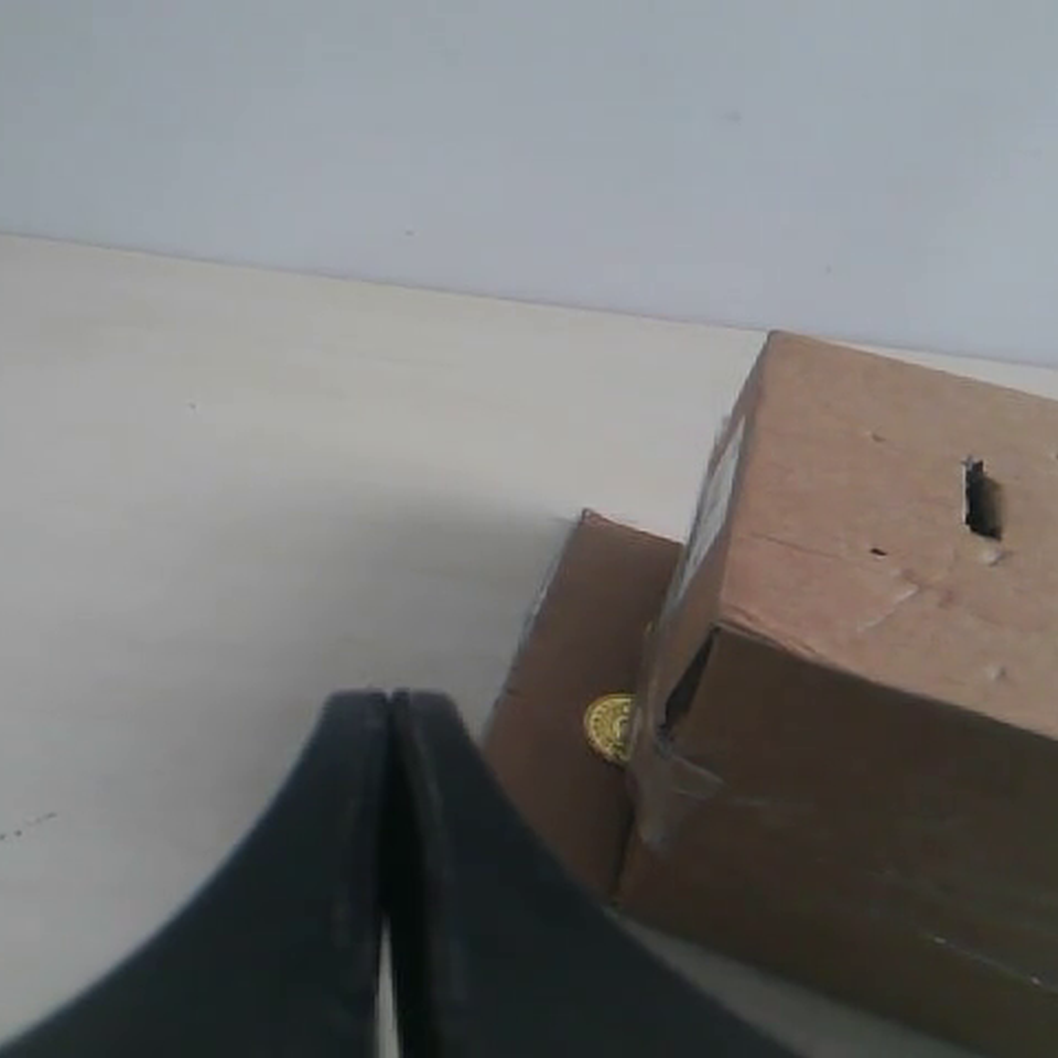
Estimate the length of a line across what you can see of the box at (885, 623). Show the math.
Physical size ≈ 21.6 cm
Opposite edges: (854, 1001), (907, 364)
Apparent size = √((907 − 854)² + (1001 − 364)²) = 639 px
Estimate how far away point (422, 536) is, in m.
0.47
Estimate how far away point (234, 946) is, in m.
0.07
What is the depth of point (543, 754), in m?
0.37
